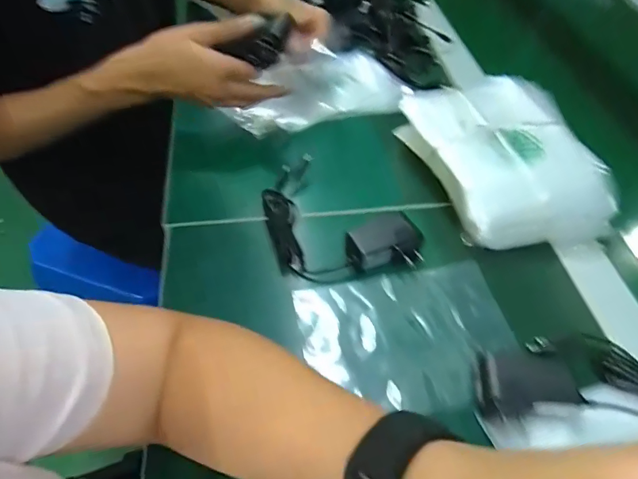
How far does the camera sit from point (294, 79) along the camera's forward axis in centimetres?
58.8

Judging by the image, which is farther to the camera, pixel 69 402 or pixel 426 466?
pixel 69 402

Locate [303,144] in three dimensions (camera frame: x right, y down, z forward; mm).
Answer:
(-20, -120, 547)

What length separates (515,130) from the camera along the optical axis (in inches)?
17.52

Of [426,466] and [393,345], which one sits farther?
[393,345]

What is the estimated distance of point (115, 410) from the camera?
25.7 cm

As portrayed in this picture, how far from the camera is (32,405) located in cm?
19.2

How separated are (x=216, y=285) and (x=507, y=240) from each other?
12.34 inches

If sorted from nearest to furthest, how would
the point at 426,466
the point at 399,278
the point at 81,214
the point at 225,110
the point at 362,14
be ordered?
the point at 426,466 → the point at 399,278 → the point at 225,110 → the point at 81,214 → the point at 362,14

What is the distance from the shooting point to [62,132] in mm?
495

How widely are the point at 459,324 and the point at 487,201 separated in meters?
0.14

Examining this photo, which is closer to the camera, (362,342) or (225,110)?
(362,342)

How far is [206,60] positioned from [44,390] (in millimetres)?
377

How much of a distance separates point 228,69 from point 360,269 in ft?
0.87

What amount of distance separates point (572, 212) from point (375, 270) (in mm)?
212

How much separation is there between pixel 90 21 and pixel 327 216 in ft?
1.11

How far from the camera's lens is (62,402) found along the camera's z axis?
0.20m

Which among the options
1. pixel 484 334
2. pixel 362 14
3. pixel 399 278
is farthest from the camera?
pixel 362 14

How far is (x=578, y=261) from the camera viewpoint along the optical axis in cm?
45.6

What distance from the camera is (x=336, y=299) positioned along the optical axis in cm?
41.2

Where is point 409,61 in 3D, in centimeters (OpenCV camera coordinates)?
(14.2, -27.7, 67.2)

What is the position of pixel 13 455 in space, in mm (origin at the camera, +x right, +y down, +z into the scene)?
(-136, 96, 193)

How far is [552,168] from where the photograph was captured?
1.473 feet
